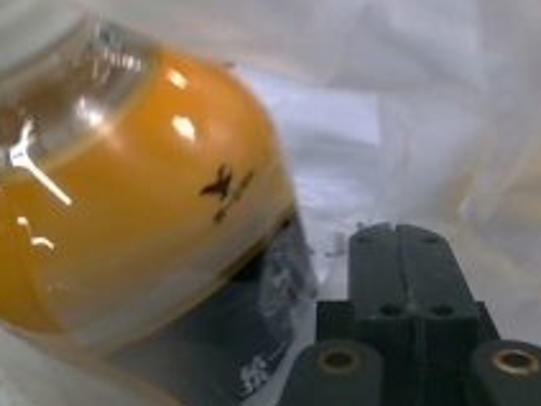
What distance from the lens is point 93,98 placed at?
0.09m

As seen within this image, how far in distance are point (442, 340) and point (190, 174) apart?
0.150ft

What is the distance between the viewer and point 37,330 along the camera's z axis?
90mm

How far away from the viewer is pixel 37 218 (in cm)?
8.5

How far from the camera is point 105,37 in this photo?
9.0cm

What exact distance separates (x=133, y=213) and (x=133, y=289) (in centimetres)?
1.3

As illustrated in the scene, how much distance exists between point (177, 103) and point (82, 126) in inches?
0.58

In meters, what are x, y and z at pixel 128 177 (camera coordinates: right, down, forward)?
(-0.020, -0.004, 0.085)

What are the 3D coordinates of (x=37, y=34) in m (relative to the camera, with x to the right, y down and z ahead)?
(-0.030, -0.022, 0.079)

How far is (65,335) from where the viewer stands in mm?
90

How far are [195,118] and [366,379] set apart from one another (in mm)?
50

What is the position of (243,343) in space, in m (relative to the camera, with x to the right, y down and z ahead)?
(-0.004, 0.025, 0.098)

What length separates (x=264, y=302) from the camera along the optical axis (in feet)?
0.35

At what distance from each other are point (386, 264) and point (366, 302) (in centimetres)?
1.2

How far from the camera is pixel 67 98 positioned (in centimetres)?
8.4

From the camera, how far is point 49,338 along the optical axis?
0.298 feet

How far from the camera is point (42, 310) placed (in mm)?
88
